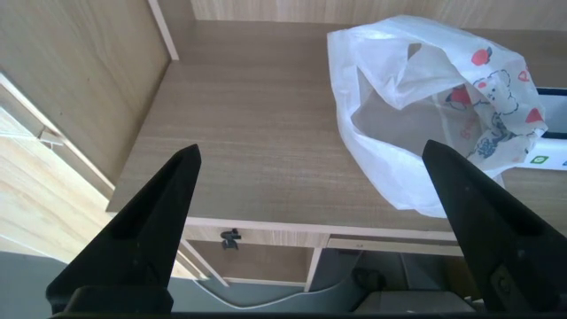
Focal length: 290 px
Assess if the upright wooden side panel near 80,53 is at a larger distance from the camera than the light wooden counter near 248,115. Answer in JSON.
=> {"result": false}
